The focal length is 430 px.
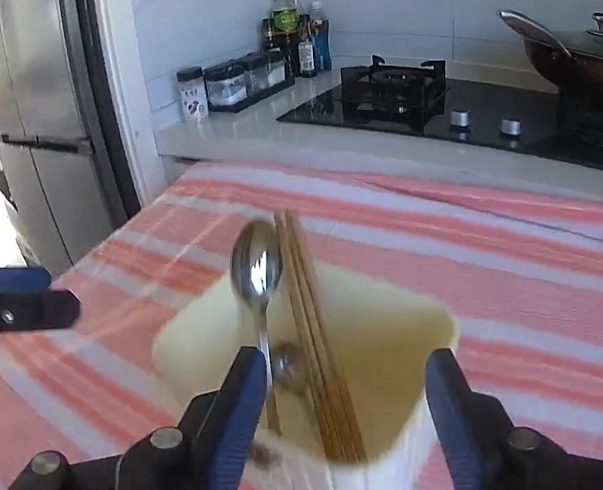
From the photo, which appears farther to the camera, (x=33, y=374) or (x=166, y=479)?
(x=33, y=374)

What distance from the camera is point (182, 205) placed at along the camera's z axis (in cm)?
65.8

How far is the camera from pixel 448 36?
952 millimetres

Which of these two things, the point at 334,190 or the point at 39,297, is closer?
the point at 39,297

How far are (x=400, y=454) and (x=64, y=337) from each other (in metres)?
0.403

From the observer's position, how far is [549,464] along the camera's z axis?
6.3 cm

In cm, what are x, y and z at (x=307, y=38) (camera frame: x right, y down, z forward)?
(0.5, -54.4, 102.8)

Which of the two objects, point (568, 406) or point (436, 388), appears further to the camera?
point (568, 406)

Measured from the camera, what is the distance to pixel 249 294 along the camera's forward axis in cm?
29.4

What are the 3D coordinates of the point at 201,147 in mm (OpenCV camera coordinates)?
(-190, -181, 769)

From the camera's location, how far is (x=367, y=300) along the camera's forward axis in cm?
27.7

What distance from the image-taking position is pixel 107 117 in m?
0.769

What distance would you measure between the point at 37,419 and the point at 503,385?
17.29 inches

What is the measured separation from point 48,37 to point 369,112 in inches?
29.79

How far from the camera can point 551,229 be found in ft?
1.573

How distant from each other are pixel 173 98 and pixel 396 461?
842 mm

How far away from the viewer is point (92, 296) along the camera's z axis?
1.603 feet

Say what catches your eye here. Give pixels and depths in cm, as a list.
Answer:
- cream holder (392, 477): 19.4 cm
- spoon (260, 274): 29.7 cm
- steel fridge (12, 57): 90.5 cm
- black gas hob (488, 117): 69.0 cm
